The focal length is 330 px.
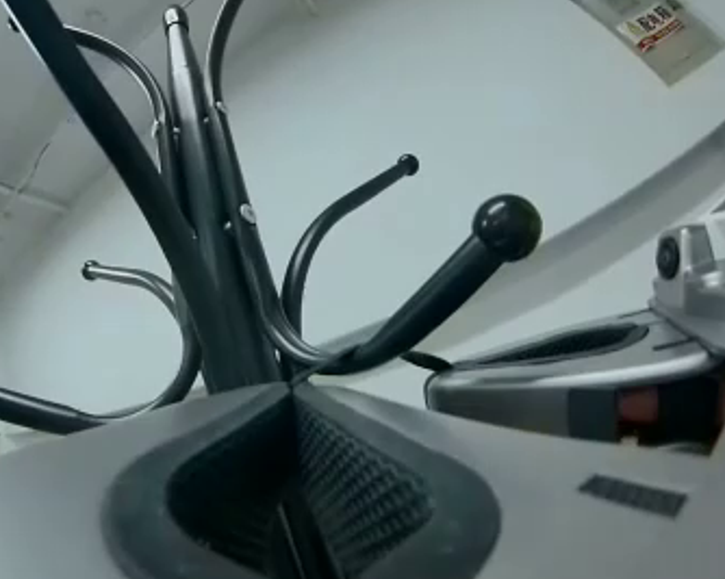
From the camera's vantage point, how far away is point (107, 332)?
1.432 m

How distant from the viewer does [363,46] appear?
3.786 ft

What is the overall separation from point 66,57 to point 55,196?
2.669 metres

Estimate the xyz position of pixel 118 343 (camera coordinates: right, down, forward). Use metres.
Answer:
(-1.217, 0.330, 1.396)

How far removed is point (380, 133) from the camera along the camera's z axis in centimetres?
109.9

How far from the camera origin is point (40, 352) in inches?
64.84

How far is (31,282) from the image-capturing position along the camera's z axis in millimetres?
1817

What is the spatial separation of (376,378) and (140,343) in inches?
43.48

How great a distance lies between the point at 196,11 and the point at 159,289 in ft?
5.344

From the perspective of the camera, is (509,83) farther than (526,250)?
Yes

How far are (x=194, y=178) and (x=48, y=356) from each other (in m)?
2.508

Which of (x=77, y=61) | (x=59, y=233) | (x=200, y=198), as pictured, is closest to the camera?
(x=77, y=61)

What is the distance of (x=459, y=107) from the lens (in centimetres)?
102.4

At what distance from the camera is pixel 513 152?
965mm

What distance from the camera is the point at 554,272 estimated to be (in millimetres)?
1017

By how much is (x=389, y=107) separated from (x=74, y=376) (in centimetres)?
220.4

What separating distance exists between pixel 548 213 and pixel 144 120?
2062 mm

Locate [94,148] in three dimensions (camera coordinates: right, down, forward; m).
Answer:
(-1.656, -0.846, 1.478)

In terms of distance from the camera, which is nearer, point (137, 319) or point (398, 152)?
point (398, 152)

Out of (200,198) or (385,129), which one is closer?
(200,198)

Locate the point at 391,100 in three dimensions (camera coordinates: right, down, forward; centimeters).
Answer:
(13.3, -68.4, 109.7)

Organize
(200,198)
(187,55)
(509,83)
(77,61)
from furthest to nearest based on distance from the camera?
(509,83) → (187,55) → (200,198) → (77,61)

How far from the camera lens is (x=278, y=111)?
124.5 cm
